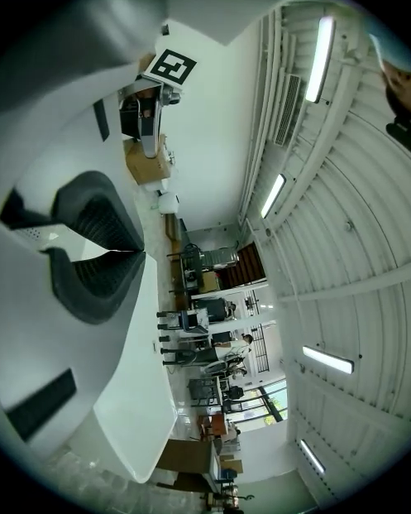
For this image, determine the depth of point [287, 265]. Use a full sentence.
Point [287, 265] lies at roughly 7.6 ft from the camera.
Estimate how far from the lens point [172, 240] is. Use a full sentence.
The camera is separated from point [172, 240] by 12.3 ft.
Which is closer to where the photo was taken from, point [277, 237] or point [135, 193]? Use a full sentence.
When point [277, 237] and point [135, 193] are compared by distance to the camera, the closer is point [135, 193].
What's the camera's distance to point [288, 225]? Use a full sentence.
The distance from the camera to point [288, 225] comes out to 7.5 ft.
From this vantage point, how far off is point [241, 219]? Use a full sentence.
The camera depth at point [241, 219] is 14.0 ft.
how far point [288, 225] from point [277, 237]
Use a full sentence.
The vector from point [288, 225] to point [277, 237] has a length of 1.7 ft.
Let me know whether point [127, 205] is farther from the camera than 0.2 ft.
yes
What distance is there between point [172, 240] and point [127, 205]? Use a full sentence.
As the crow flies, point [172, 240] to point [127, 205] is 12.5 ft.
